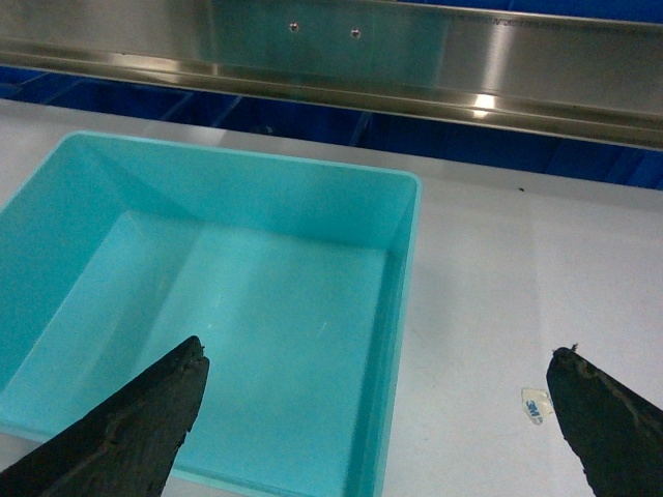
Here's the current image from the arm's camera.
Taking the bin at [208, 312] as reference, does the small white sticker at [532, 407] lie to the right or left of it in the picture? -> Right.
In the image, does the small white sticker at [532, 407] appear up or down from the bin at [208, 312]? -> Down.
